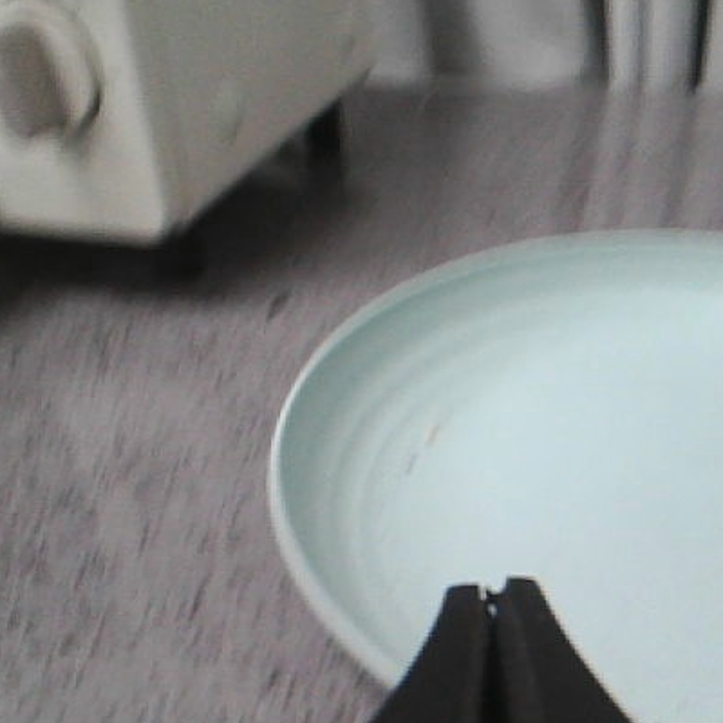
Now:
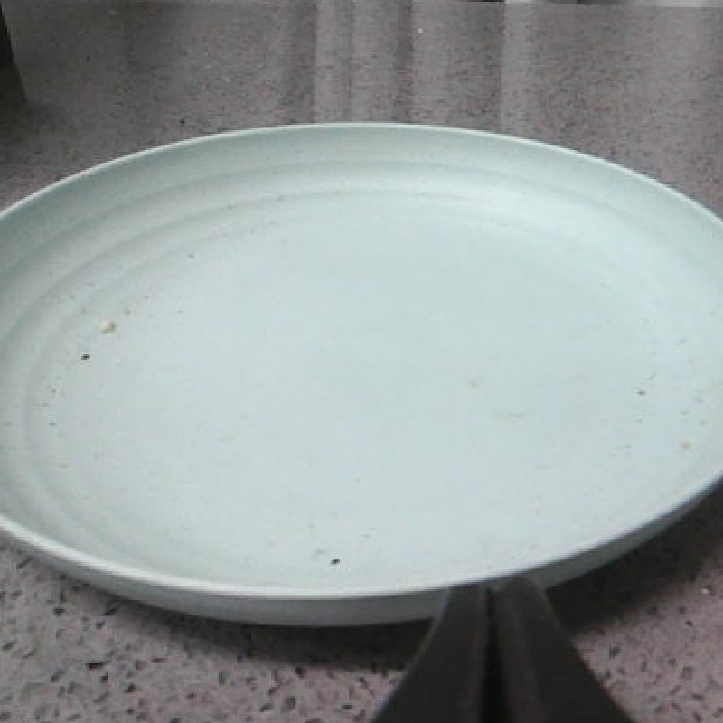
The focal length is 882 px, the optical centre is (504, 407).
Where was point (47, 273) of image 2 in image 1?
[383, 378]
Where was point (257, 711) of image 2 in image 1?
out of view
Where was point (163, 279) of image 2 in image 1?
[478, 386]
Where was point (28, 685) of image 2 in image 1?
out of view
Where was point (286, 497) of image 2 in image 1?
[600, 643]
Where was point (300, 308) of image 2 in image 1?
[606, 430]
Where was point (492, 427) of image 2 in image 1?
out of view
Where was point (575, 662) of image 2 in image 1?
on the gripper
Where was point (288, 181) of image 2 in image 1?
[595, 294]
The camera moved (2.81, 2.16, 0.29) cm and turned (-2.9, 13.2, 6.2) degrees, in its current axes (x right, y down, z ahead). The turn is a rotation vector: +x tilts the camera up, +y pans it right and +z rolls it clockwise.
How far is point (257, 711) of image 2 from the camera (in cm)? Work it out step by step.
In image 1: out of view, so can't triangulate
Depth ≈ 15.2 cm
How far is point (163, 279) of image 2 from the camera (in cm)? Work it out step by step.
In image 1: (478, 386)
Lens distortion: small
Without the rotation = (478, 386) rotated by (2.9, -13.2, -6.2) degrees = (265, 354)
Shift in x = 265 − 163 = 102 px
Pixels from centre = 265 − 504 = -239 px
Depth = (focal length × move right − pixels from centre × move ahead) ÷ shift = (882 × 2.81 − (-239) × 0.29) ÷ 102 = (2478.42 − (-69.31)) ÷ 102 = 2547.73 ÷ 102 = 25.0 cm
